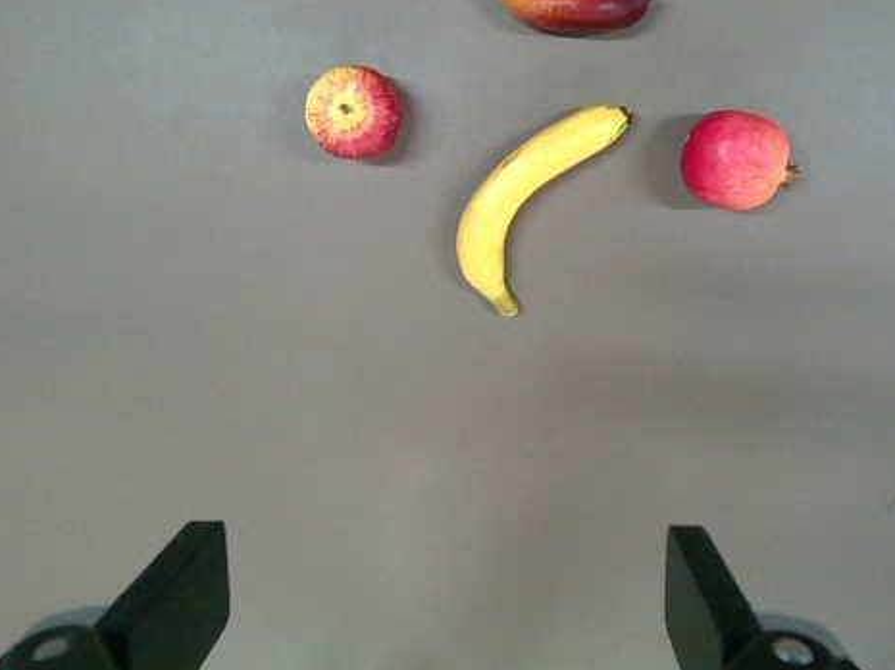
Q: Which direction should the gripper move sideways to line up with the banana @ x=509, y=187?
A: right
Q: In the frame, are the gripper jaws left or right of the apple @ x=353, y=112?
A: right
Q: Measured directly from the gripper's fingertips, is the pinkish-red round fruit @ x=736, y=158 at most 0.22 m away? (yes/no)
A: no
